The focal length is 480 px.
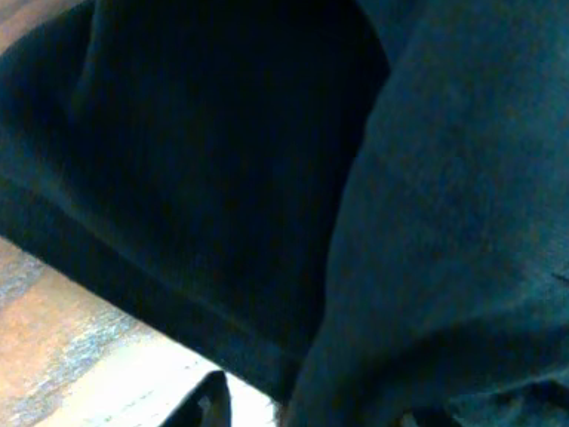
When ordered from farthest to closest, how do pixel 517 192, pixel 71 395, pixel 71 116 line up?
1. pixel 71 395
2. pixel 71 116
3. pixel 517 192

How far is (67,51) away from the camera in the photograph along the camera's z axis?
10.1cm

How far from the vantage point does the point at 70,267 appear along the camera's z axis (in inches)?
4.38

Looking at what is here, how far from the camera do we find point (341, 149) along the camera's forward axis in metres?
0.107

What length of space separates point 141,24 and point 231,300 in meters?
0.062

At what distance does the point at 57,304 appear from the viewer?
119 mm

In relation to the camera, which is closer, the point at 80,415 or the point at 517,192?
the point at 517,192

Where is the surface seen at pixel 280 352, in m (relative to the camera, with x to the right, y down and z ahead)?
(-0.001, 0.033, 0.114)

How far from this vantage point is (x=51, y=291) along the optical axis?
119 mm

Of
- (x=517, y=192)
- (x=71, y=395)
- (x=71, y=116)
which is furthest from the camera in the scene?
(x=71, y=395)

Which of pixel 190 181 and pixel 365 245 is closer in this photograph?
pixel 365 245

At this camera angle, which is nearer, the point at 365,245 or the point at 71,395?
the point at 365,245

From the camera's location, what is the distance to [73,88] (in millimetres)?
101

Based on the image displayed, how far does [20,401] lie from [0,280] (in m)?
0.031

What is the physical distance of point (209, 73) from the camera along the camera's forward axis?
0.105 m

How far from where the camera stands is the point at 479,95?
0.207 feet

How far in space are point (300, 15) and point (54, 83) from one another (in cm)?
5.3

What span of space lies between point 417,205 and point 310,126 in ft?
0.140

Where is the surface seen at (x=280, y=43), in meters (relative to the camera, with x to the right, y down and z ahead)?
(-0.001, -0.037, 0.106)

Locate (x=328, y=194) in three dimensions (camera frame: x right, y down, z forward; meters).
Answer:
(0.010, -0.004, 0.107)

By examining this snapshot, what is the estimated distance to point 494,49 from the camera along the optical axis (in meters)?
0.061
